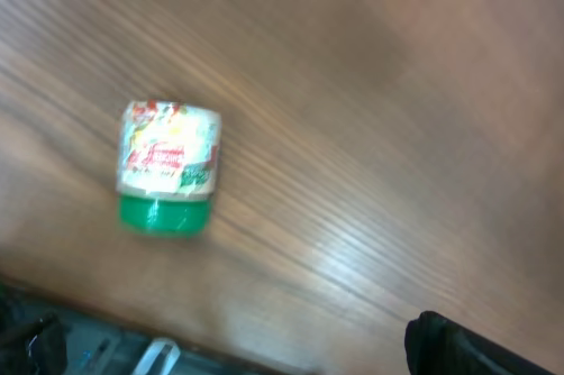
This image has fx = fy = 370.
### I'm wondering whether the green-lidded chicken stock jar at column 169, row 129 is less wide than 3.1cm.
No

